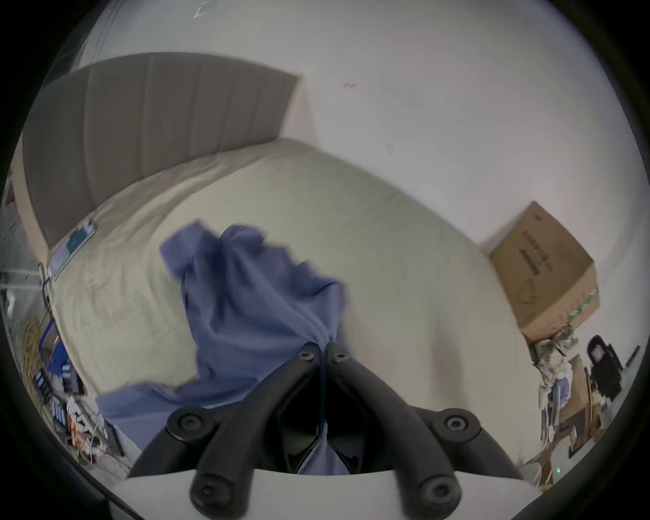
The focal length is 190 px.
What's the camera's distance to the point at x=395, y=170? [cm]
90.7
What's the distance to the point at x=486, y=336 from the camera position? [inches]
15.8
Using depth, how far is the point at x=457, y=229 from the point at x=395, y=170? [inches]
20.2
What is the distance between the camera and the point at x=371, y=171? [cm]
95.2
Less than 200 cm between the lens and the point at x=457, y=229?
yes
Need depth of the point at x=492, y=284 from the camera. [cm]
67.2
